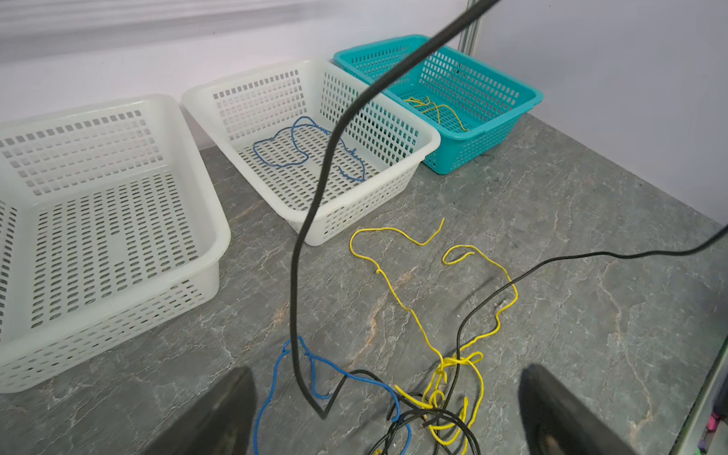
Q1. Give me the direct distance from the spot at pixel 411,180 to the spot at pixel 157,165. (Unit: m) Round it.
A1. 0.43 metres.

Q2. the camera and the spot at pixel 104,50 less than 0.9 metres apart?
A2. Yep.

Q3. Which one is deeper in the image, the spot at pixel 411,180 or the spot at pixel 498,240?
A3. The spot at pixel 411,180.

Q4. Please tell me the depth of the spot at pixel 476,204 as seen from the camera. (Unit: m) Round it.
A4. 0.51 metres.

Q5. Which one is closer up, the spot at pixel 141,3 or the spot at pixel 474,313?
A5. The spot at pixel 474,313.

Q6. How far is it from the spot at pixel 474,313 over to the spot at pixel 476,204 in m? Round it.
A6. 0.19 metres.

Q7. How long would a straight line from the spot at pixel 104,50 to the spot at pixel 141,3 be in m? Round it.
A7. 0.08 metres.

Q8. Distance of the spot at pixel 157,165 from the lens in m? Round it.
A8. 0.52 metres.

